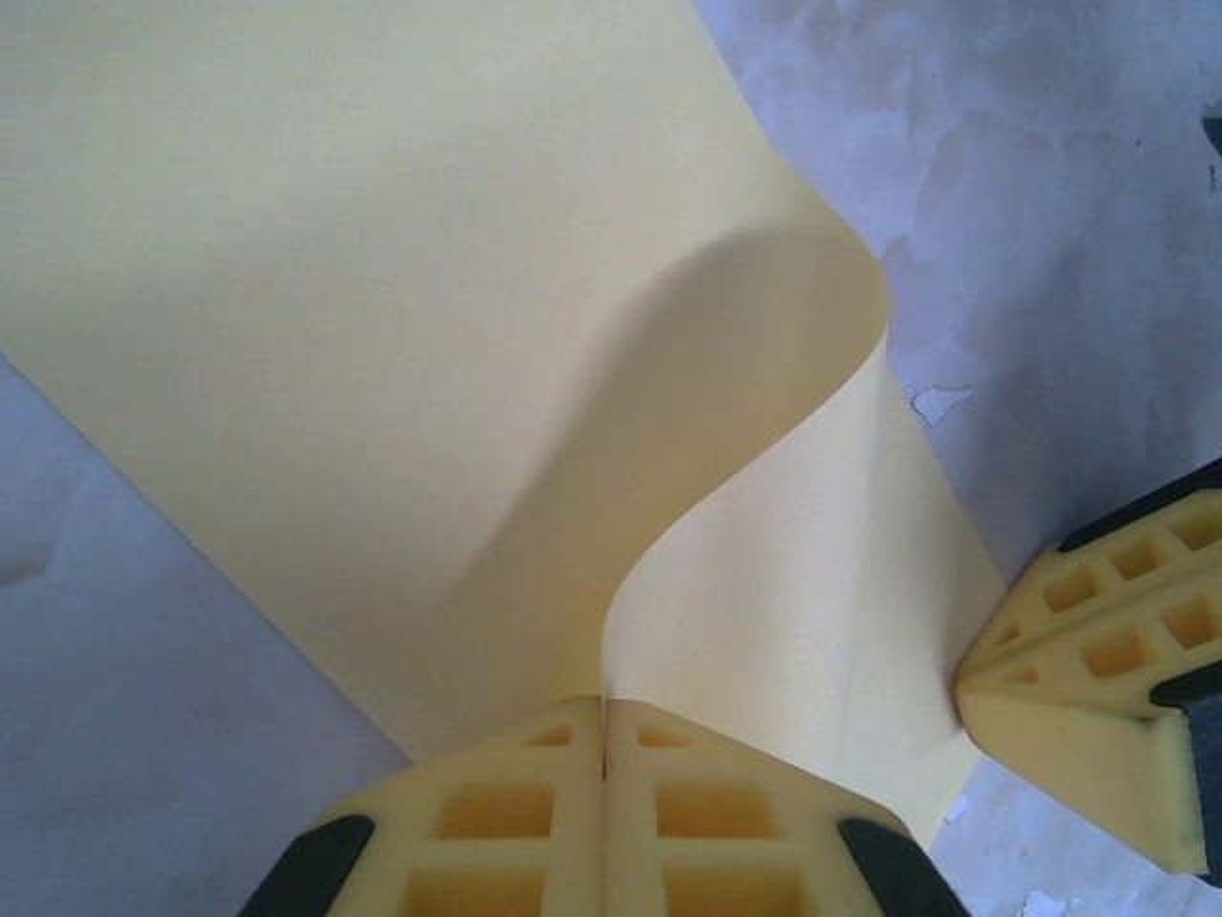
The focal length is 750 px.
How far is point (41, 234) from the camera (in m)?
0.075
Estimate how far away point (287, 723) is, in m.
0.088
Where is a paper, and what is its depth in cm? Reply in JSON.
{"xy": [430, 295], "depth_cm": 9.4}
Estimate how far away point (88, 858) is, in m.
0.079
